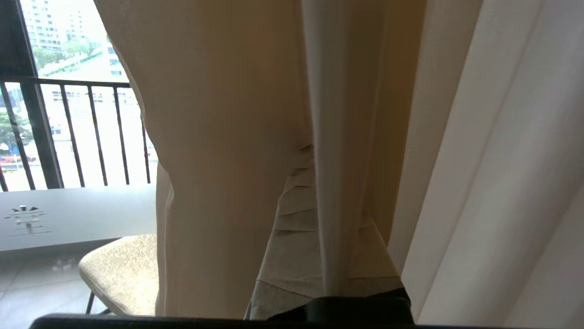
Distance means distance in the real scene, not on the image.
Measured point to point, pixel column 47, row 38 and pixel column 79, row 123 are 44 centimetres apart.
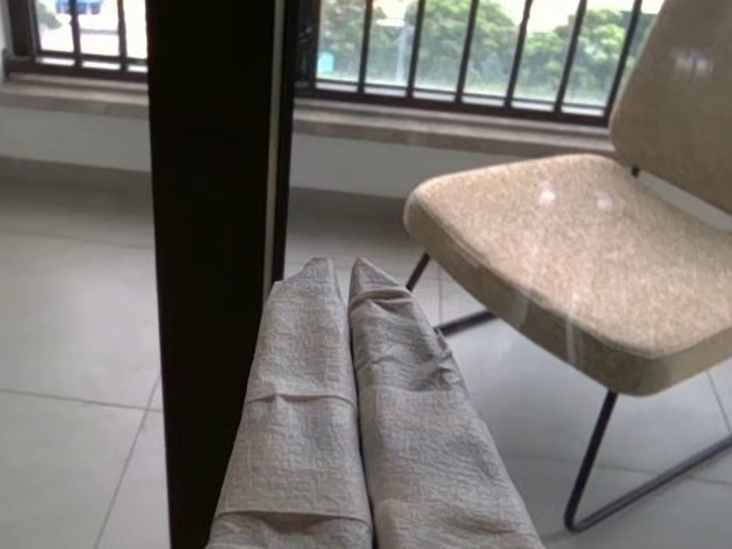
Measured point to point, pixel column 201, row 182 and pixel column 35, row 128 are 175 centimetres apart.
